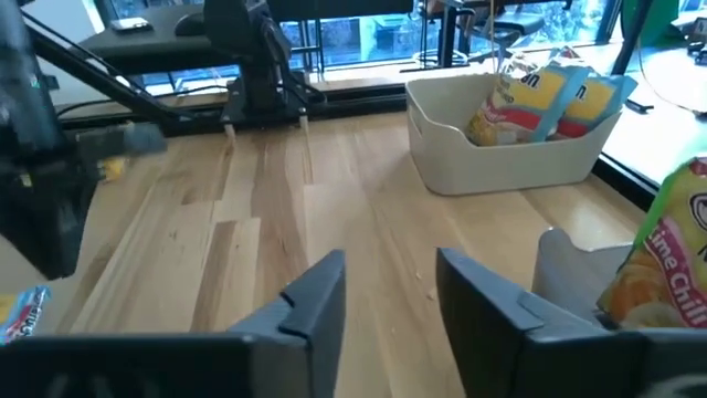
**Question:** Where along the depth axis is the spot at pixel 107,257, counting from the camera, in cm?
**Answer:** About 32.1 centimeters

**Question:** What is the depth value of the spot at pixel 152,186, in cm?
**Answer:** About 41.6 centimeters

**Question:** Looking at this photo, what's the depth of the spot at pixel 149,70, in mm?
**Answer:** About 760 millimeters

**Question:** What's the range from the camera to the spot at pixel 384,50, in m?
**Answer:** About 3.266 meters

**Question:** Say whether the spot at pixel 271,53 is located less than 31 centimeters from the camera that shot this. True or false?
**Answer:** False

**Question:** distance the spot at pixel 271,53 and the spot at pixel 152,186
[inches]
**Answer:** About 9.0 inches

